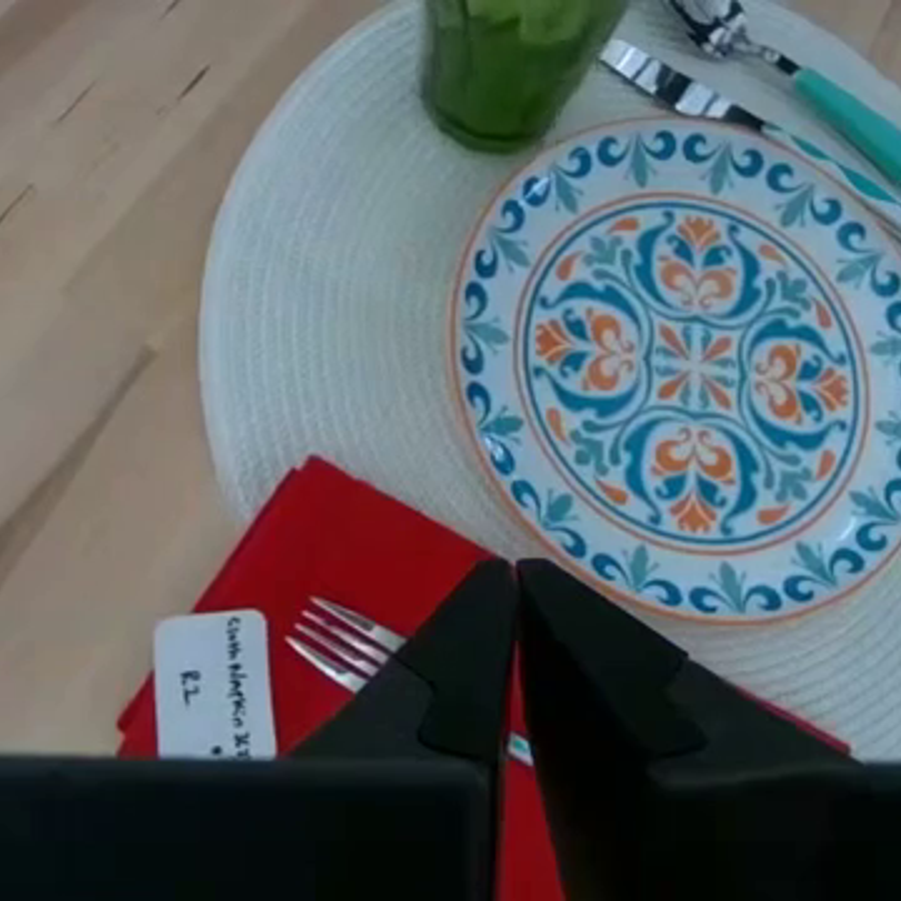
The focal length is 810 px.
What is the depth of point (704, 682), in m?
0.071
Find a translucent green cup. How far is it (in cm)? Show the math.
Pixel: (511, 48)
Opposite edges: (424, 76), (584, 76)
Span in the image = 584 - 424 = 160 px
Real span: about 6.1 cm
Distance from the camera = focal length * real span / span in the image = 810 * 6.1 / 160 = 30.9 cm
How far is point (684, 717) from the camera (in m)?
0.064
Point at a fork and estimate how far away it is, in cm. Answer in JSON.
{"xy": [344, 641], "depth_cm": 26.8}
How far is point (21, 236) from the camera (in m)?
0.293
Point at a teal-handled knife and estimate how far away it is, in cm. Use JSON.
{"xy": [666, 86], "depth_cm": 35.4}
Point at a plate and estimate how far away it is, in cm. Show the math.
Pixel: (699, 376)
Opposite edges: (516, 178), (883, 564)
Span in the image = sqrt((883 - 516)^2 + (564 - 178)^2) = 533 px
Real span: about 20.2 cm
Distance from the camera = focal length * real span / span in the image = 810 * 20.2 / 533 = 30.7 cm
